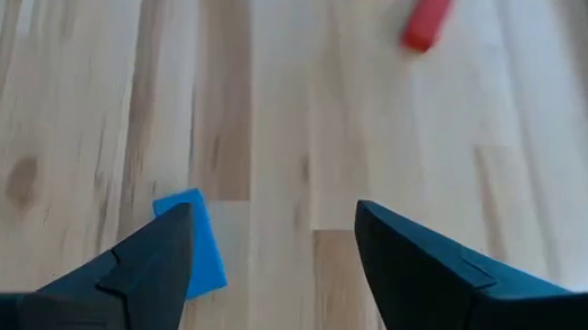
Suppose a robot drags the red block at (432, 8) a little to the right. Relative to the image, is that toward the centre or away from the centre?
Answer:
Away from the centre.
Where should a robot be, right or left of the red block at (432, 8), to push it away from the side edge of the picture it's nearest?
Answer:
Right.
